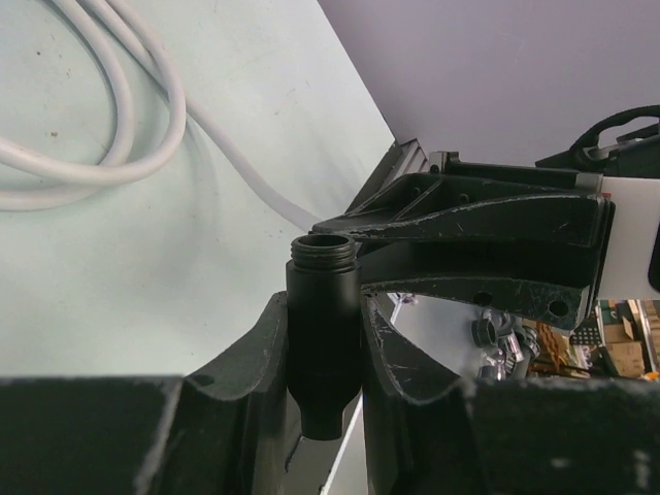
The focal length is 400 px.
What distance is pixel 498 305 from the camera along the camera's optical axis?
0.192m

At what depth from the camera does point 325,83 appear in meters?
0.627

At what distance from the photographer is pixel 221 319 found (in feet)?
1.245

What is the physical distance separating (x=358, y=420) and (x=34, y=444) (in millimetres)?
491

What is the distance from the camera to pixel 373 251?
0.679ft

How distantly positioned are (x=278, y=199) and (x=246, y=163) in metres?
0.056

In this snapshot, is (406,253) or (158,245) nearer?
(406,253)

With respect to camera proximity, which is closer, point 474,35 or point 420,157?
point 474,35

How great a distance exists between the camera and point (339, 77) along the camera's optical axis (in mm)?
667

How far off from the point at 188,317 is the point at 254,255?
0.103 meters

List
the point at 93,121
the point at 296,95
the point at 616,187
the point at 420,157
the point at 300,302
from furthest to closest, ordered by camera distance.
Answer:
the point at 420,157
the point at 296,95
the point at 93,121
the point at 616,187
the point at 300,302

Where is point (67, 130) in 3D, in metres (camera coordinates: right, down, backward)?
(-0.209, -0.095, -0.314)

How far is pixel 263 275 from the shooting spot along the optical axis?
0.433m

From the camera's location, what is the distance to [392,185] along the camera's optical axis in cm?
23.0

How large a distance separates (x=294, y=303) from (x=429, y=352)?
1.917 feet

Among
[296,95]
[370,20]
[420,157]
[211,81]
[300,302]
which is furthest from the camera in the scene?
[420,157]

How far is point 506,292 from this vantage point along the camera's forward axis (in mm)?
188

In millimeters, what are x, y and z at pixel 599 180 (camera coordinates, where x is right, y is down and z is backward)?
(118, -31, -177)

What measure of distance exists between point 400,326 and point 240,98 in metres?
0.389

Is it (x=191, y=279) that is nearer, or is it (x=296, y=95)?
(x=191, y=279)

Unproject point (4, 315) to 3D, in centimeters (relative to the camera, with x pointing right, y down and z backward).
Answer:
(-21.1, 4.1, -25.6)

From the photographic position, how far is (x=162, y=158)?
33.2 centimetres

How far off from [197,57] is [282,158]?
0.473 feet
